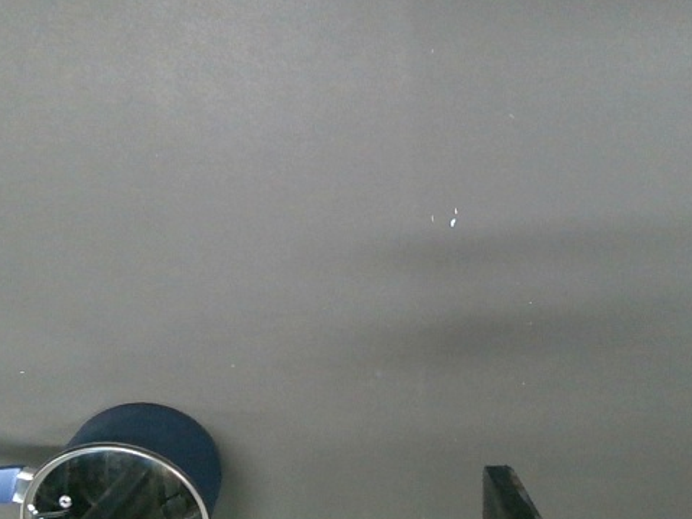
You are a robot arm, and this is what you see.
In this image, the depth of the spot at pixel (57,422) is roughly 22.3 in.
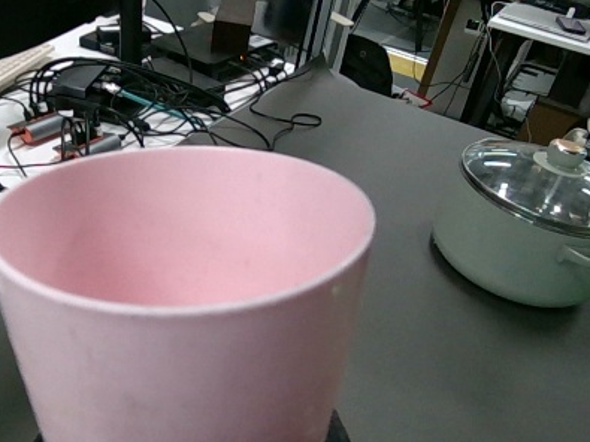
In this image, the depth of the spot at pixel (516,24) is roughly 85.3 in.
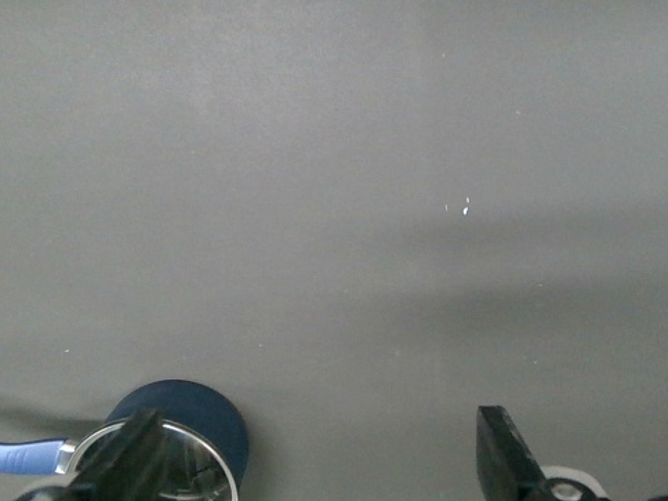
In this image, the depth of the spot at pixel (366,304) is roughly 21.8 in.
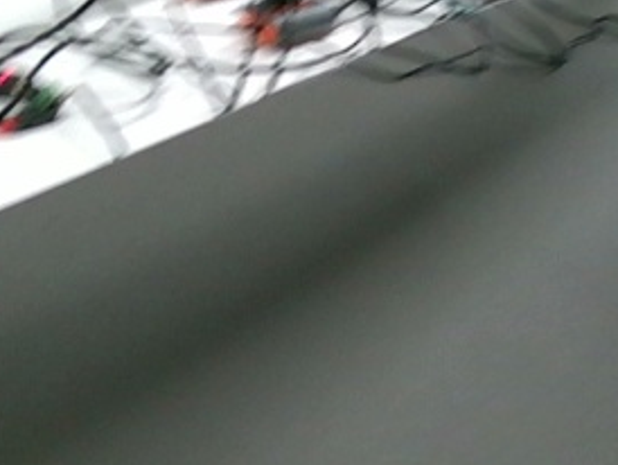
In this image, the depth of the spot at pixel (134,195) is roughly 27.4 in.
